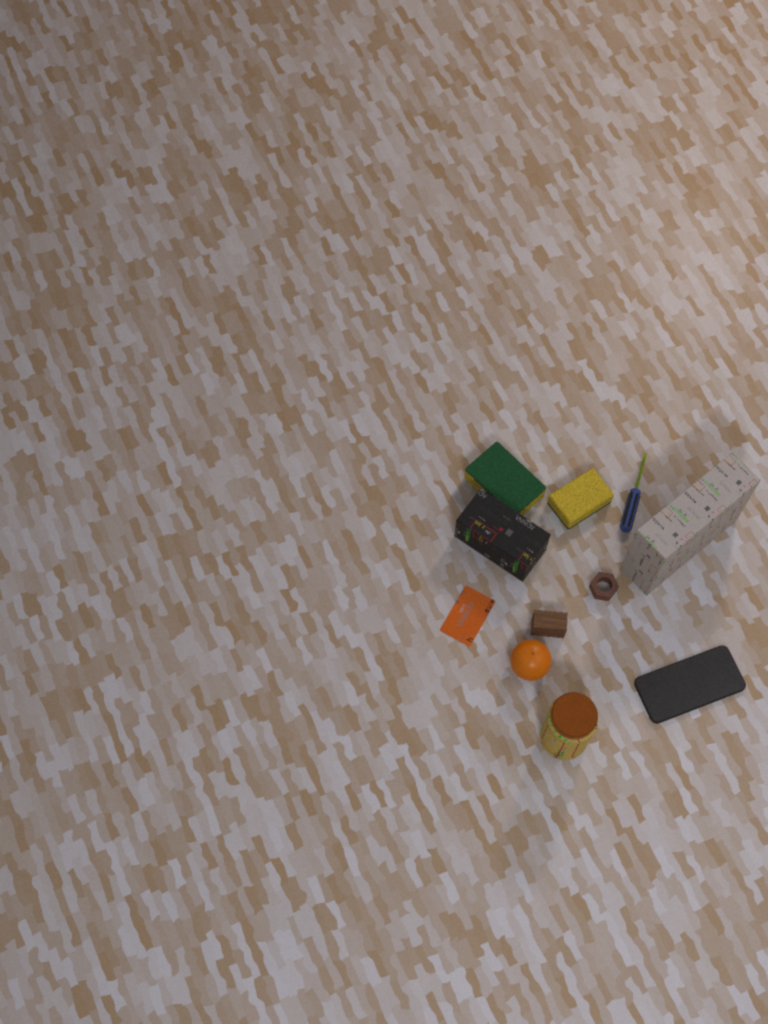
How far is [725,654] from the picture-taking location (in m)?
2.18

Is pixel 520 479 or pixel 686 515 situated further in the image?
pixel 520 479

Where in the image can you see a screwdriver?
(632, 504)

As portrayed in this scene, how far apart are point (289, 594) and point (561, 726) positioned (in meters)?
0.48

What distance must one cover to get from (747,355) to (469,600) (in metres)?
0.65

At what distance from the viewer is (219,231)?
97.86 inches

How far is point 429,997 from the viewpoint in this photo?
1990 millimetres

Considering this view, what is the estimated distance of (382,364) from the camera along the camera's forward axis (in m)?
2.38

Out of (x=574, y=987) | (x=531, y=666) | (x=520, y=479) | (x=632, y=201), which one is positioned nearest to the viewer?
(x=574, y=987)

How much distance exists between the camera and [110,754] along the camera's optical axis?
212.1cm

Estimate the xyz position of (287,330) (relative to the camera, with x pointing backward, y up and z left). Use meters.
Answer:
(-2.409, 0.306, 0.163)

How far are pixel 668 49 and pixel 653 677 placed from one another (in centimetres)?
121.5

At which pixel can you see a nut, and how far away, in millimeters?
[606, 579], 2224 millimeters

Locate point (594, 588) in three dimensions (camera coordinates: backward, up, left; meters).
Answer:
(-2.208, -0.118, -0.325)

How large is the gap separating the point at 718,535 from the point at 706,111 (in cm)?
83.5

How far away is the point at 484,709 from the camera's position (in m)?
2.15

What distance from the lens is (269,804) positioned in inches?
82.43

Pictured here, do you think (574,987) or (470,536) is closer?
(574,987)

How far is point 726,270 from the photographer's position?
246.2 centimetres
